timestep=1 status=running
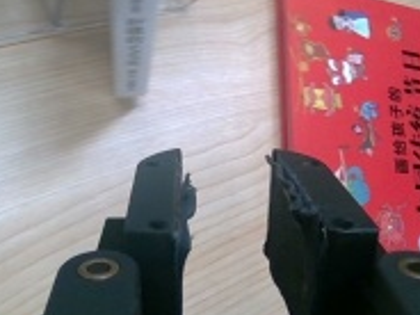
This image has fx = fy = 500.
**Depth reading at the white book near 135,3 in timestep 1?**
The depth is 170 mm.

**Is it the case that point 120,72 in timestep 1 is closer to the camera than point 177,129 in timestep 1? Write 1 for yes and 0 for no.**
1

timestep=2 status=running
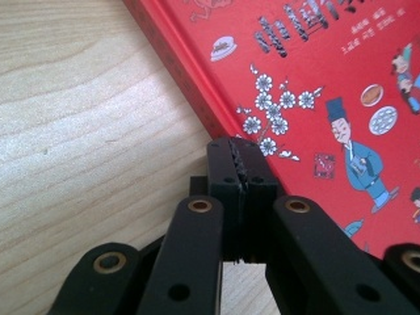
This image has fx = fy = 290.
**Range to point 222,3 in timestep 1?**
It's roughly 293 mm from the lens.

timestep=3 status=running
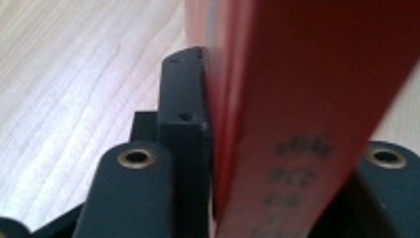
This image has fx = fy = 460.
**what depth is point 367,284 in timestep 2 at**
Estimated at 49 mm.

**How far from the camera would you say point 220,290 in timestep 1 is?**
It's about 245 mm away.

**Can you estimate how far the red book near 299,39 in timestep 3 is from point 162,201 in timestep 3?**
Roughly 34 mm in a straight line.

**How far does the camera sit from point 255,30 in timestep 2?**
About 106 mm from the camera.

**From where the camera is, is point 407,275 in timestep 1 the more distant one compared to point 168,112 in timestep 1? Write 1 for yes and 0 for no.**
0

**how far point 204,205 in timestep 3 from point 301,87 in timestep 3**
41 mm

